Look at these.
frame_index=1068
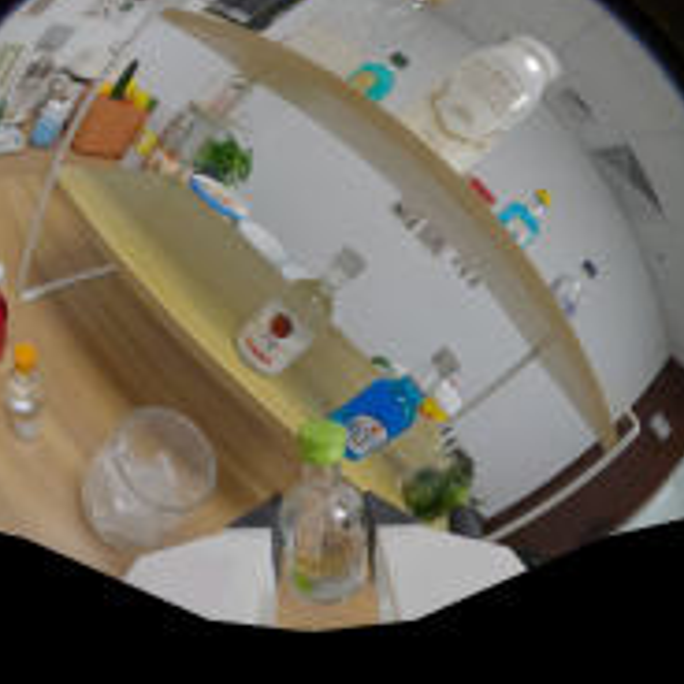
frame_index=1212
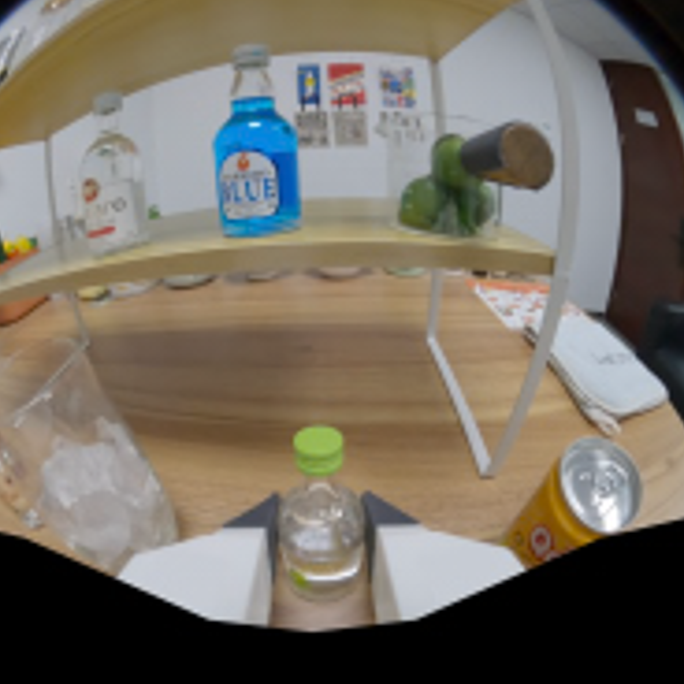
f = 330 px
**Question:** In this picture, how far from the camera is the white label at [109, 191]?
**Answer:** 0.12 meters, roughly.

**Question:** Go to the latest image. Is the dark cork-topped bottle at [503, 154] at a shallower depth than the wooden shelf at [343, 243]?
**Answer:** Yes.

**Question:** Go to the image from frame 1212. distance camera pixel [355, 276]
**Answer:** The camera is 0.57 meters from pixel [355, 276].

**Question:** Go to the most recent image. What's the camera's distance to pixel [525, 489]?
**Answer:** It's about 0.19 meters away.

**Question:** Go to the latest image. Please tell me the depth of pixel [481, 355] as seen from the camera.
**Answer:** That's 0.35 meters.

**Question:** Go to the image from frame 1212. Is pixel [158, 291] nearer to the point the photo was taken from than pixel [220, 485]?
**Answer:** No.

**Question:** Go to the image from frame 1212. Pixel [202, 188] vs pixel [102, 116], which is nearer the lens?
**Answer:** Pixel [102, 116].

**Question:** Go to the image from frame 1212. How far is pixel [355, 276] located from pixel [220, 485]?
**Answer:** About 0.44 meters.

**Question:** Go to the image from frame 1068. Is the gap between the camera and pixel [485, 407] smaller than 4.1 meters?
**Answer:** Yes.

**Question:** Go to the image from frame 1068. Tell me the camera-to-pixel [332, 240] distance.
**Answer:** 1.94 meters.

